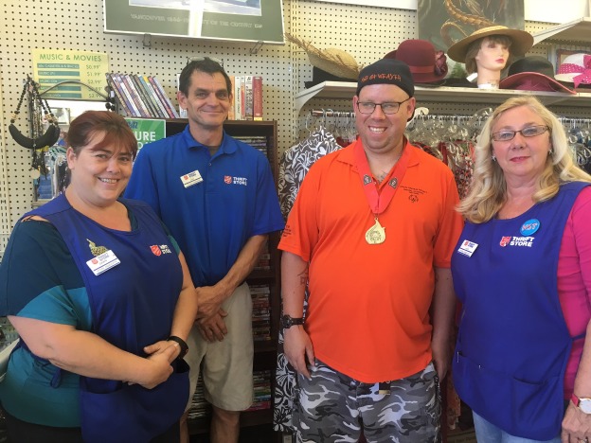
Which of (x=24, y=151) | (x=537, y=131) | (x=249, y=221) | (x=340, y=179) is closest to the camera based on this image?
(x=537, y=131)

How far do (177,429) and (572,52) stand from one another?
3650mm

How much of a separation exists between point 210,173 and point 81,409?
110 cm

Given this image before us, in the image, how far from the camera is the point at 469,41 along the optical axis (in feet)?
9.31

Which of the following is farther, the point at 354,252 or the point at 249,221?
the point at 249,221

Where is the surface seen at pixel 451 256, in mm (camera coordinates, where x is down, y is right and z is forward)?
(137, 602, 1770)

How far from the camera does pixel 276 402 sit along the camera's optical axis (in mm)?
2498

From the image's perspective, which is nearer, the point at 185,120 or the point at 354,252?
the point at 354,252

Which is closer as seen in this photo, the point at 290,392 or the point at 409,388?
the point at 409,388

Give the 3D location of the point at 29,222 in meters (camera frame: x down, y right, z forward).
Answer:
(0.00, -0.75, 1.29)

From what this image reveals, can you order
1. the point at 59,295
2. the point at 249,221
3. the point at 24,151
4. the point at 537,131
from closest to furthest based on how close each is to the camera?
the point at 59,295
the point at 537,131
the point at 249,221
the point at 24,151

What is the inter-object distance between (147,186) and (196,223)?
0.27 m

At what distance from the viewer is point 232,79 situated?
2688mm

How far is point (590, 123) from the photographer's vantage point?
10.1 ft

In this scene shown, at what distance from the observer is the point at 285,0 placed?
2.96 m

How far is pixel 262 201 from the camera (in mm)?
2209

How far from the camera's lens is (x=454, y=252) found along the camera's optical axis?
1.72m

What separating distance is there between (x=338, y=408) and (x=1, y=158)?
2239mm

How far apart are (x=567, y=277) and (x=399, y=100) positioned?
0.84 m

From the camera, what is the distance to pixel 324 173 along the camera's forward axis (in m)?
1.86

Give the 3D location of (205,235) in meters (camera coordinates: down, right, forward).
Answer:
(0.06, -0.41, 2.08)

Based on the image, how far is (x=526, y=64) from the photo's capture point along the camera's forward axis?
295cm

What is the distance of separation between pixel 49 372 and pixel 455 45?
2784 mm
